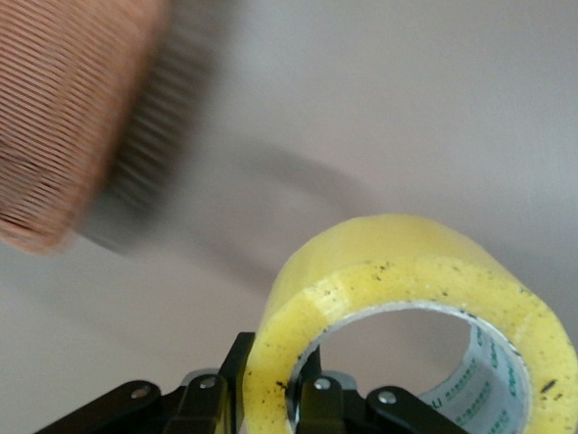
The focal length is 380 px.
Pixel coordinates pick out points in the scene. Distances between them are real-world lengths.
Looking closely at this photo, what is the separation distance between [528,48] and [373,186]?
131 mm

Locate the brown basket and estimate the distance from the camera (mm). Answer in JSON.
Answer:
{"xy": [53, 114], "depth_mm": 308}

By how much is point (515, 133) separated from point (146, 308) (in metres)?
0.327

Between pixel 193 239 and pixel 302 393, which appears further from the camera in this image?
pixel 193 239

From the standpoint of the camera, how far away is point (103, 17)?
0.924ft

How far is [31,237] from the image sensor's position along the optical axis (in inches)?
10.71

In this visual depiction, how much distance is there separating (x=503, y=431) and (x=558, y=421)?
19mm

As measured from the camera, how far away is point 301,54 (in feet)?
0.878

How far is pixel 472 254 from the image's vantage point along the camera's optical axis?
0.390ft

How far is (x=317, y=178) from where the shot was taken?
28.6cm

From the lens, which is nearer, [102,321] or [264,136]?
[264,136]

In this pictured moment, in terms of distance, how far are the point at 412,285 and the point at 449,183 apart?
0.181 meters

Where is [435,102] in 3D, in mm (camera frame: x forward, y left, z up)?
(258, -100, 78)

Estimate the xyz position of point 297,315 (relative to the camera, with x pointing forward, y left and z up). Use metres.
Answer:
(0.118, -0.003, -0.031)

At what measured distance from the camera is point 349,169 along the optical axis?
11.02 inches

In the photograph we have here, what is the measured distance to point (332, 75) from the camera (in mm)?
267

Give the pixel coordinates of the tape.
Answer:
[414, 310]

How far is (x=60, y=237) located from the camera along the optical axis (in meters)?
0.270

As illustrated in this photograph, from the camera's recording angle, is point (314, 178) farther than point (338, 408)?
Yes
